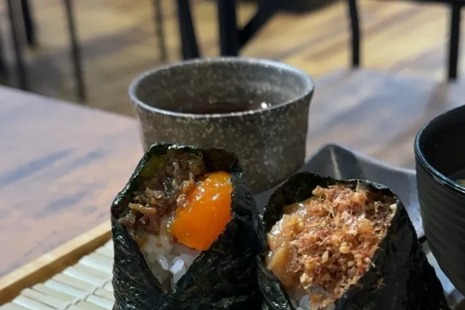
**In terms of distance from the camera, does the ceramic cup exceed pixel (38,127)? True or false?**
False.

**In terms of distance from the camera, does pixel (156,120) exceed pixel (295,232)? True or false?**
True.

**In terms of distance from the camera, does pixel (174,288) exceed the gray ceramic plate? True or false?**
False.

**What's the 3D distance pixel (174,288) to the ceramic cup at (229,112)? (Unit: inches) Use a full sentence.**
Between pixel (174,288) and the ceramic cup at (229,112), the distance is 5.4 inches.

